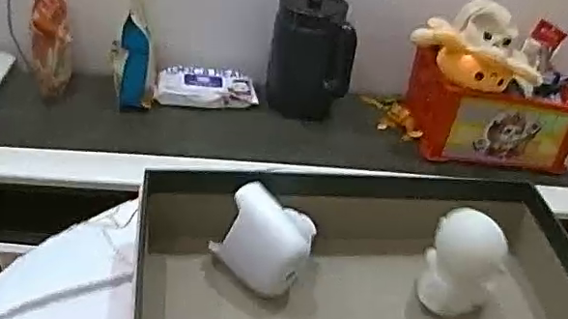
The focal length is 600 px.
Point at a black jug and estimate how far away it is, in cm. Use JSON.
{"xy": [312, 36], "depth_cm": 102.0}
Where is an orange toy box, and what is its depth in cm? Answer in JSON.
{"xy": [511, 131], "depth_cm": 104.0}
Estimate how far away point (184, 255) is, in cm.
38.9
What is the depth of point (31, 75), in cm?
116.6
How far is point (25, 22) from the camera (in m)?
1.136
